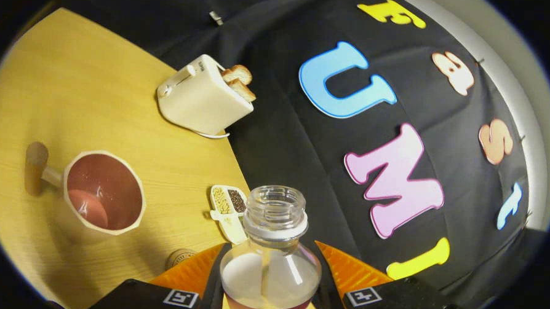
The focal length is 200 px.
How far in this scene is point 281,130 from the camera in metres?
0.664

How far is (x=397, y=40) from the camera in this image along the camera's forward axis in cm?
59.9

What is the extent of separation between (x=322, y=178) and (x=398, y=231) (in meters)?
0.344

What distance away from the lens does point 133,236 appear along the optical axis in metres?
0.202

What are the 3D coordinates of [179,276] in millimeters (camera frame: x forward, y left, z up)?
(79, 51, -74)

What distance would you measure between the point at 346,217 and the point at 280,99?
0.504 metres

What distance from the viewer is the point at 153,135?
380 mm

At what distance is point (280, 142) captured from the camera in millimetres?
660

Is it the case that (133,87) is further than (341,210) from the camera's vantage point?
No

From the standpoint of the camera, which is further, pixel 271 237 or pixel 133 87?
pixel 133 87

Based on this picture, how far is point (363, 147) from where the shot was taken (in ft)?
1.940

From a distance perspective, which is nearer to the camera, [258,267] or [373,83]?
[258,267]

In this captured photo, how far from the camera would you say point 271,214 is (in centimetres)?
8.8

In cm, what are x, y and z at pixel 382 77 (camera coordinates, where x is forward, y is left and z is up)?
(60.0, -38.7, 32.3)

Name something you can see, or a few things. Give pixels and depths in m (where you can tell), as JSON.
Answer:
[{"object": "cream toaster", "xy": [203, 96], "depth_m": 0.396}, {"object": "cream cup", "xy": [104, 191]}, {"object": "round brown disc", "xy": [180, 255], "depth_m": 0.233}, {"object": "table", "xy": [59, 86]}, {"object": "clear bottle", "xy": [271, 294]}]

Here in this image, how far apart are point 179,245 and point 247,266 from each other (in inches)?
9.54

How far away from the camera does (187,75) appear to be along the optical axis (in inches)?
15.08

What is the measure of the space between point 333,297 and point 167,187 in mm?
355
